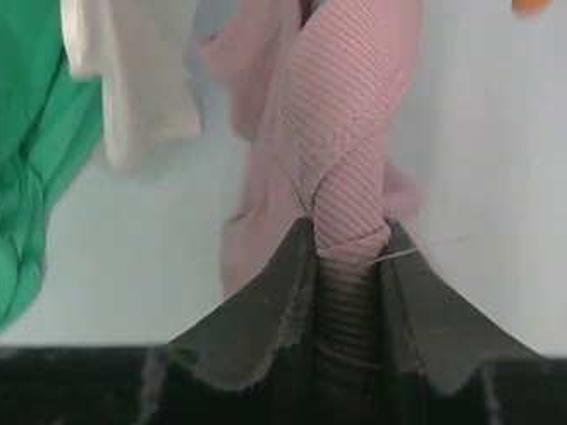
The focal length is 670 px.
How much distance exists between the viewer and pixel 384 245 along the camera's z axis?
4.76 inches

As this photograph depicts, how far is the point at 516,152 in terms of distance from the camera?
56.0cm

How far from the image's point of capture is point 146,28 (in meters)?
0.395

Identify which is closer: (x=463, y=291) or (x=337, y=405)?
(x=337, y=405)

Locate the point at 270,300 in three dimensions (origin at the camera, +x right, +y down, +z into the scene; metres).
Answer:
(-0.002, 0.012, 0.098)

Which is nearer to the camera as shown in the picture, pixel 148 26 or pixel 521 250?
pixel 148 26

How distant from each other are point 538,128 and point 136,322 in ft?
1.216

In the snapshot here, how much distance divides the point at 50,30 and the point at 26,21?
0.023 meters

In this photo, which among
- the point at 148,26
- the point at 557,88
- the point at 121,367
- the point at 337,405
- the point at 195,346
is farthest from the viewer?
the point at 557,88

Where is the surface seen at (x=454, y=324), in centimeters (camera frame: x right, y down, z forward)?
(2.2, 1.4, 8.7)

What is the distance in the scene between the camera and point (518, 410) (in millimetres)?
35

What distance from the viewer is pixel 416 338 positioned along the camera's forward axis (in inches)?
3.25

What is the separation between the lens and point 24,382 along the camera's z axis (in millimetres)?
36

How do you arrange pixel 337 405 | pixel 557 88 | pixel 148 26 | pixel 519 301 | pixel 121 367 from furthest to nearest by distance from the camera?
pixel 557 88 → pixel 519 301 → pixel 148 26 → pixel 337 405 → pixel 121 367

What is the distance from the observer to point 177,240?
0.558m

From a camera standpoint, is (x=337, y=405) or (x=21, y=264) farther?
(x=21, y=264)

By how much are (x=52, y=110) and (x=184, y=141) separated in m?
0.108

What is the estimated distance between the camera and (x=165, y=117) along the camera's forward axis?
576 mm

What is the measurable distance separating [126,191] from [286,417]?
51.7cm

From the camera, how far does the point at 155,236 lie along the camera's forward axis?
56.0cm

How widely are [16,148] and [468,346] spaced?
1.660 feet

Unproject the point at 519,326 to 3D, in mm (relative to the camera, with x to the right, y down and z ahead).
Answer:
(186, 89, 520)

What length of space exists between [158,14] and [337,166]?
32.0 centimetres
